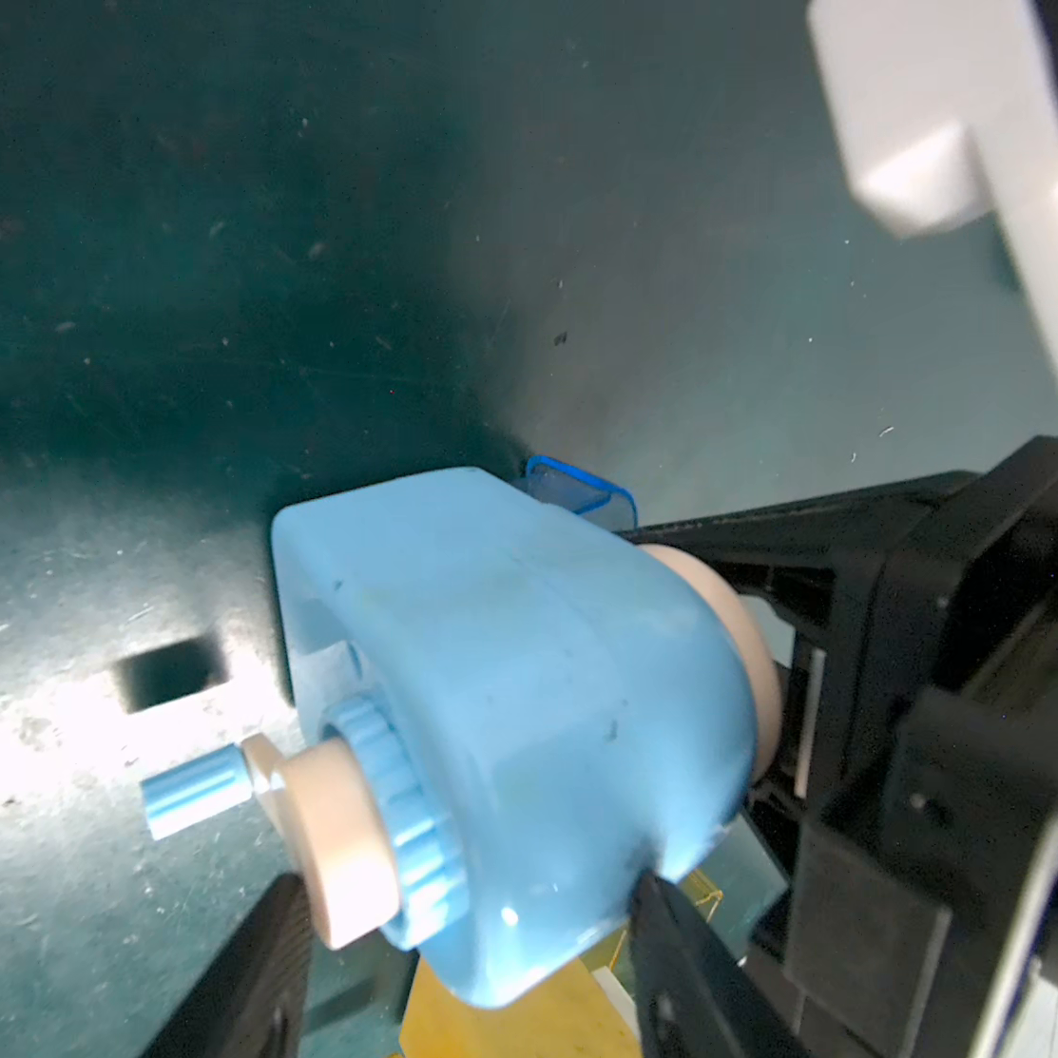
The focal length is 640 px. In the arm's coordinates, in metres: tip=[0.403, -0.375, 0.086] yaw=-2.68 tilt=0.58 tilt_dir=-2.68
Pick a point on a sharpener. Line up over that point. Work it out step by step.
Sharpener: pixel (518, 712)
Spot straight below the gripper: (475, 918)
Error right in the image ≈ 0.007 m
Error up in the image ≈ 0.034 m
Image right, in the arm's axes = (cos(yaw), sin(yaw)) = (cos(-2.68), sin(-2.68)) = (-0.895, -0.445)
Image up, in the arm's axes = (-sin(yaw), cos(yaw)) = (0.445, -0.895)
Move = error right × image right + error up × image up = 0.007 × (-0.895, -0.445) + 0.034 × (0.445, -0.895) = (0.009, -0.034) m
Target = tip + move = (0.403, -0.375) + (0.009, -0.034) = (0.412, -0.409) m
Distance to move = √(0.009² + (-0.034)²) = 0.035 m
Lined up already (within 0.02 m)? 0.035 ≥ 0.02, so no
